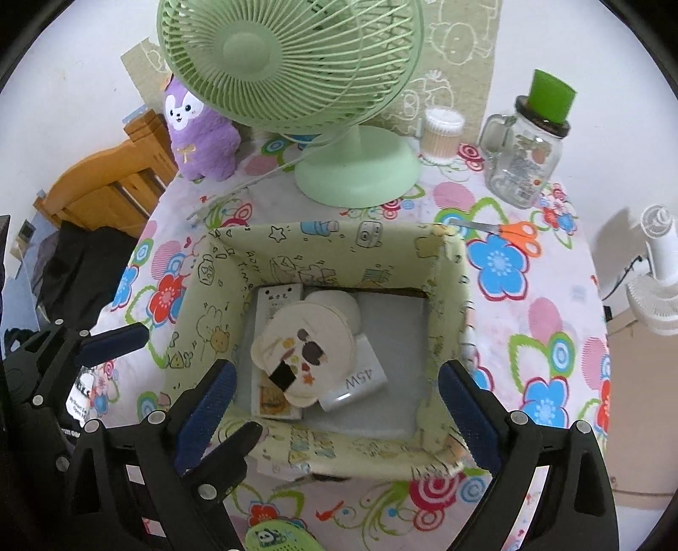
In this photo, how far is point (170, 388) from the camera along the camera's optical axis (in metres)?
0.146

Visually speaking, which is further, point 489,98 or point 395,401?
point 489,98

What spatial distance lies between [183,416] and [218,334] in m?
0.140

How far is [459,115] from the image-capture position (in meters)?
0.268

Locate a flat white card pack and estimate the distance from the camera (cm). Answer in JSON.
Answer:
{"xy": [277, 298], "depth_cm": 23.6}

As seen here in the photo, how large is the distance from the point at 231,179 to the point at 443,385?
0.407 metres

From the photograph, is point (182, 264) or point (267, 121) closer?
point (267, 121)

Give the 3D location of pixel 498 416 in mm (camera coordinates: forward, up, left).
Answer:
(67, -42, -53)

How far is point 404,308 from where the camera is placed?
0.237 metres

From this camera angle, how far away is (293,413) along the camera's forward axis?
18.9 cm

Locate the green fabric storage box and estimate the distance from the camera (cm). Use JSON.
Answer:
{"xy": [331, 250], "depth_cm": 19.2}

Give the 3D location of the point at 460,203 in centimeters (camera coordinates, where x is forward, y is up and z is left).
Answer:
(29.1, 10.9, -15.6)

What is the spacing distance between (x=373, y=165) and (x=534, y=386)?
1.041 feet

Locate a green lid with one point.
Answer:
[551,97]

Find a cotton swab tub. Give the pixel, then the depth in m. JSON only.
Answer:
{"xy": [441, 134], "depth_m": 0.277}

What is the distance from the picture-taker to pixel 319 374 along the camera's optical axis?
18.6 cm

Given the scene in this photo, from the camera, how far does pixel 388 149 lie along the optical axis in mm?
314

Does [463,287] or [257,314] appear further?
[257,314]

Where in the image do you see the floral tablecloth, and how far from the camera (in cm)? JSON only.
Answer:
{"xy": [547, 339], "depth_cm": 20.8}

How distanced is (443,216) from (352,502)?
319 mm

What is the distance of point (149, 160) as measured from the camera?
0.388m

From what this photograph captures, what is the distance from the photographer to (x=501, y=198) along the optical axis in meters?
0.286

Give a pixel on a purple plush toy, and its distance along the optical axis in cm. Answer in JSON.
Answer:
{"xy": [199, 136], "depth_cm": 29.6}
